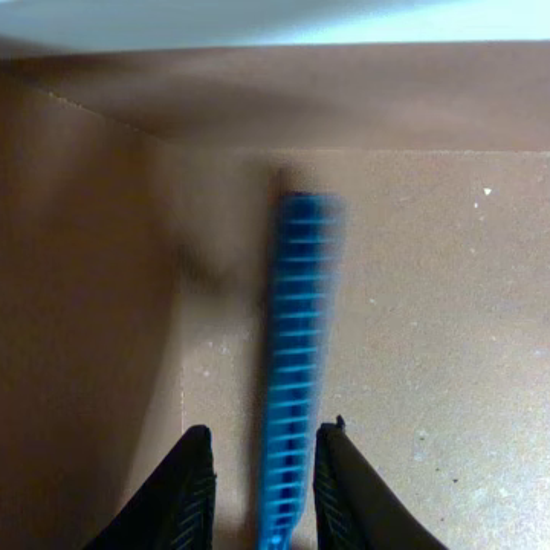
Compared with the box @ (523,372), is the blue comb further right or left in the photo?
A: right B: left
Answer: B: left
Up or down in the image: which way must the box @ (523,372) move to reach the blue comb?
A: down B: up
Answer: B: up
